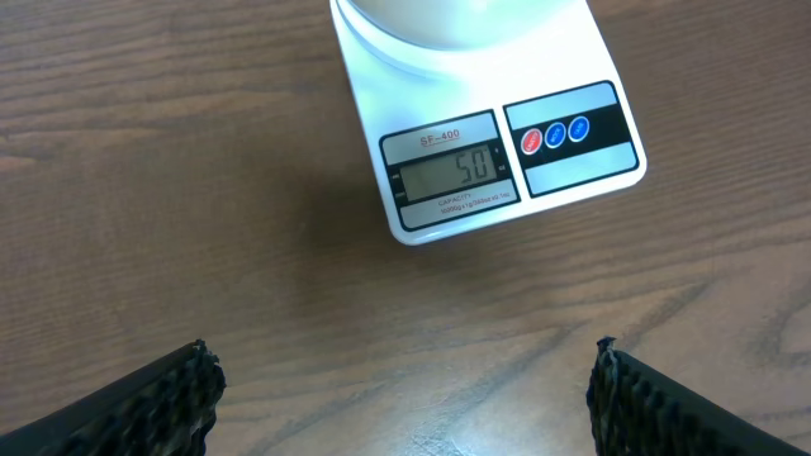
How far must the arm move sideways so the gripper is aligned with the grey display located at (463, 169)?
3.1 cm to the right.
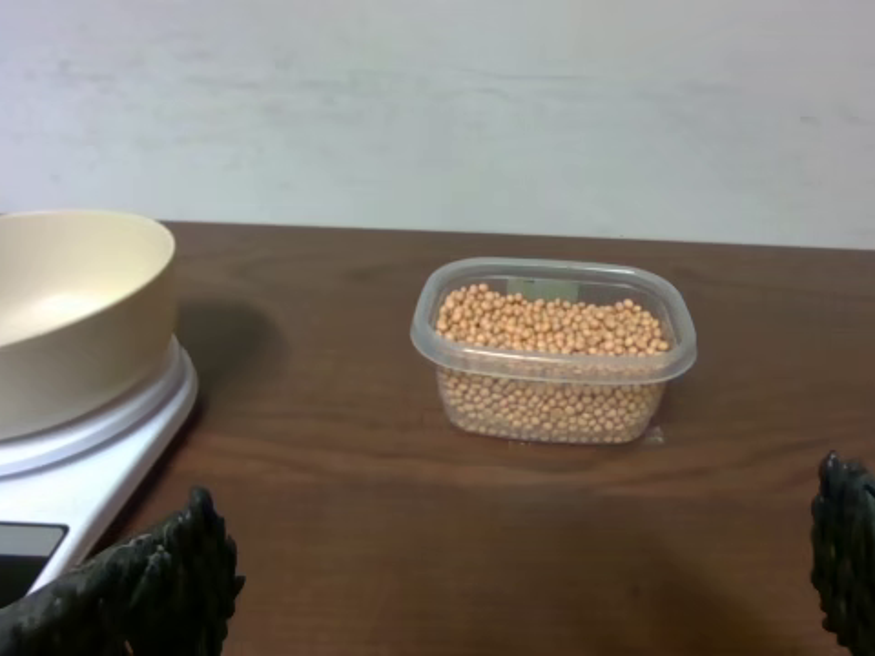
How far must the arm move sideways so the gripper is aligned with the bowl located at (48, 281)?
28.6 cm to the left.
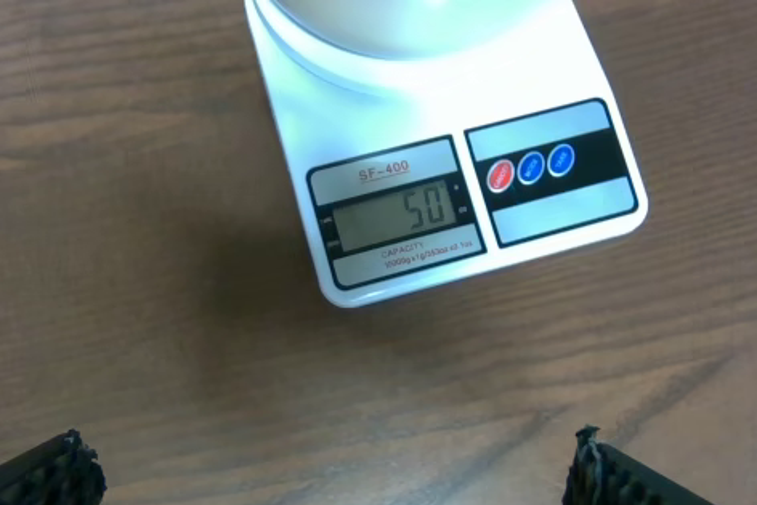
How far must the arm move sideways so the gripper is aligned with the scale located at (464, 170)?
5.6 cm to the right.
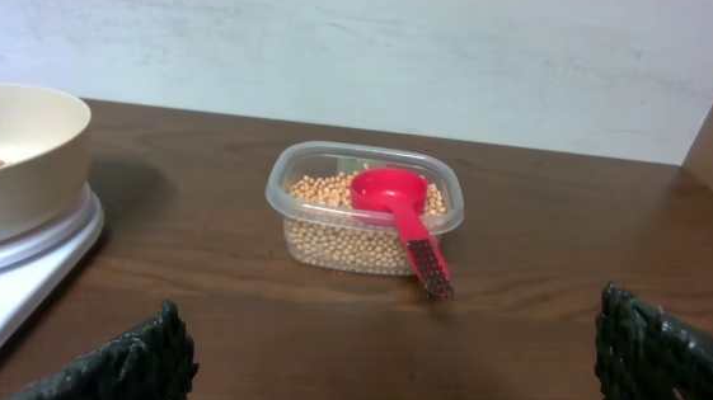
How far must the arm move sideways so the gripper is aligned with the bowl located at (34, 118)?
29.0 cm to the left.
